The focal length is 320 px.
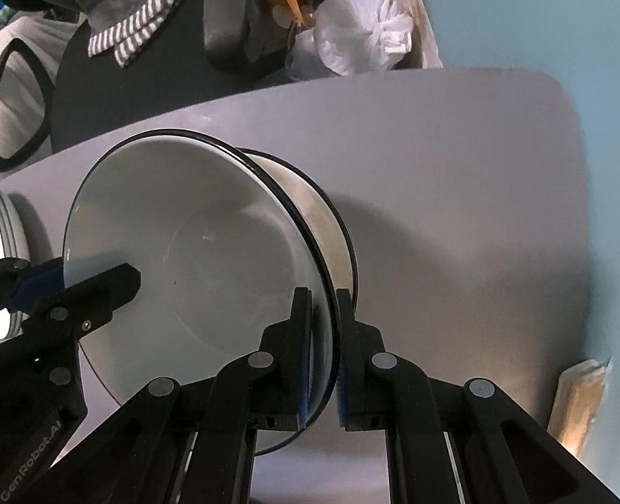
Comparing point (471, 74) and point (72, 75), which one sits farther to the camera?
point (72, 75)

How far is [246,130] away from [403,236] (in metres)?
0.122

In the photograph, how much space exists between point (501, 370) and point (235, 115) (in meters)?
0.265

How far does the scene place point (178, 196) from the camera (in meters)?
0.127

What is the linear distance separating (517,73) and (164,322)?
267 mm

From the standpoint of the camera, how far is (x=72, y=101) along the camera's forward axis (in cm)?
45.0

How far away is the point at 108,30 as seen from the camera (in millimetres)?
398

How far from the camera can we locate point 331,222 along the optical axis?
5.30 inches

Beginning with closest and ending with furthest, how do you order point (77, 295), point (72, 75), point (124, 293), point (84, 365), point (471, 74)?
point (77, 295) < point (124, 293) < point (471, 74) < point (84, 365) < point (72, 75)

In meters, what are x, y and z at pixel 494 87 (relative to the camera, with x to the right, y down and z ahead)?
(0.123, -0.107, 0.166)

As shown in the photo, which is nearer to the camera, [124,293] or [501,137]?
[124,293]

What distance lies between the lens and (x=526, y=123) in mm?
166

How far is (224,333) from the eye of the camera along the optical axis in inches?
5.87

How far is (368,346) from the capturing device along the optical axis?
0.295ft

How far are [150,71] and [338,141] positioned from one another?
17.27 inches

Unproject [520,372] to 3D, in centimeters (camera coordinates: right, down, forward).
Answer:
(16.1, 9.8, 19.4)

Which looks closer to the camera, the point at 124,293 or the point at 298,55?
the point at 124,293

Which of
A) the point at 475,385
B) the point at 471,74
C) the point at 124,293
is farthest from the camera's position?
the point at 471,74

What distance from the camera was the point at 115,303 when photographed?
11.6 centimetres

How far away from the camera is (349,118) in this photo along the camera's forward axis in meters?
0.185

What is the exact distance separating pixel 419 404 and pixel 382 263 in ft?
0.450

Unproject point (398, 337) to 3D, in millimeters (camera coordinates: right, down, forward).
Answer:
(59, 58, 203)

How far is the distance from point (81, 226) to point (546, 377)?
0.317 m
